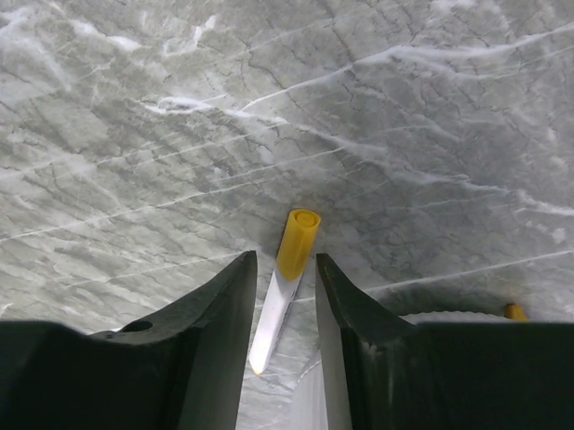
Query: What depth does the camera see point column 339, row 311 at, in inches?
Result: 3.3 inches.
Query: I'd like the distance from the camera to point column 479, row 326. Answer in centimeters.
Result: Maybe 3.4 centimeters.
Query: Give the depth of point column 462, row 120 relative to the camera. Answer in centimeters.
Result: It's about 11.6 centimeters away.
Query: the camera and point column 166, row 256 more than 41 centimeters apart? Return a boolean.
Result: false
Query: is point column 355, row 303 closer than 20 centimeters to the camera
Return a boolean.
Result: true
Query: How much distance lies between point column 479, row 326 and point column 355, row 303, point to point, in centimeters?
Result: I'd say 5.8 centimeters.
